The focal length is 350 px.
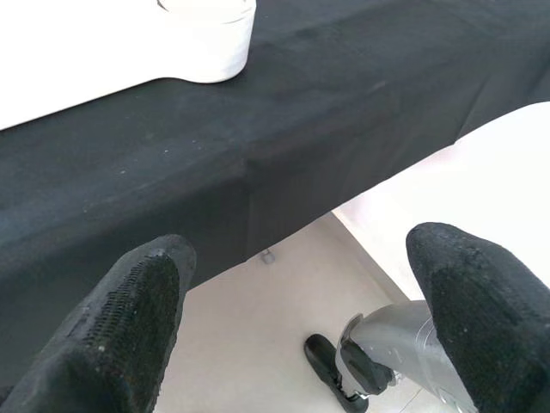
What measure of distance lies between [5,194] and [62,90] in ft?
0.224

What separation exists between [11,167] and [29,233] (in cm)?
4.1

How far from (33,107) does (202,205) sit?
0.113m

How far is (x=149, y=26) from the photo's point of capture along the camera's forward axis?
0.717ft

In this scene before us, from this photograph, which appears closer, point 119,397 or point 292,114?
point 119,397

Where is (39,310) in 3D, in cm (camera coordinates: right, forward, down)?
(-14.2, 20.6, 6.2)

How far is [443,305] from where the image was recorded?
8.3cm

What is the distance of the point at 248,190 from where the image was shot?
254mm

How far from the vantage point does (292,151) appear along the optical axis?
0.260 m

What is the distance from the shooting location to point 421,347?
407mm

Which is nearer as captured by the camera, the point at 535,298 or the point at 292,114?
the point at 535,298

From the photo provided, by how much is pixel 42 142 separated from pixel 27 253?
0.066 metres

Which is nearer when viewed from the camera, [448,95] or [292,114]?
[292,114]

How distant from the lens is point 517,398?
0.204 ft

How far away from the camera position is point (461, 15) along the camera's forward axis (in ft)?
1.244

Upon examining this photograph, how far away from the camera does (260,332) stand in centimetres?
93.4

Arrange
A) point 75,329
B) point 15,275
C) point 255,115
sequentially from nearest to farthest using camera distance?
point 75,329, point 15,275, point 255,115

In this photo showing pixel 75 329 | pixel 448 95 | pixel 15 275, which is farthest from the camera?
pixel 448 95

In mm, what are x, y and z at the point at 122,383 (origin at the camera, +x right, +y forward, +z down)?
(-28, 62, 32)

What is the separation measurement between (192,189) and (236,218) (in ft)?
0.158

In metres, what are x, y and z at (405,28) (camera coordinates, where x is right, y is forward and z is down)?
(0.127, 0.348, -0.176)

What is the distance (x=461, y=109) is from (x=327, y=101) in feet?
0.642

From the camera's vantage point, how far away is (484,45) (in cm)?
35.8
